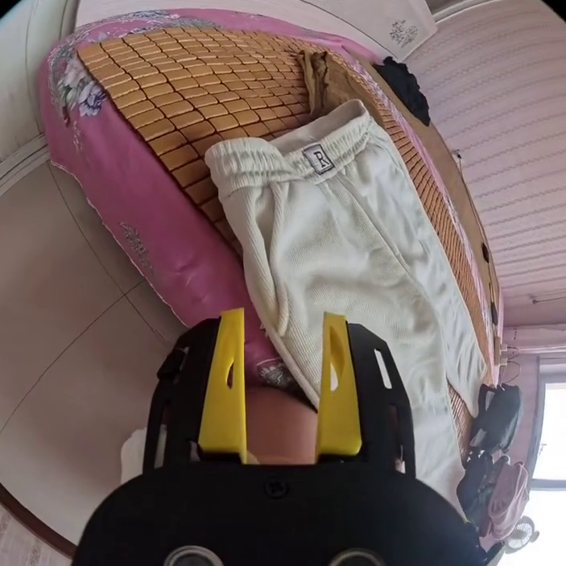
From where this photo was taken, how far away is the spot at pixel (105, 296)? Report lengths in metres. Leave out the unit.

0.519

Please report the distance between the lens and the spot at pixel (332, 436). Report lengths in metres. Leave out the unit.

0.058

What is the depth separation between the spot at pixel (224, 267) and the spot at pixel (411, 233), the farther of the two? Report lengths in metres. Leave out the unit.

0.193

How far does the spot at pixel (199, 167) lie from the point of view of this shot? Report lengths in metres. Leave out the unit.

0.208

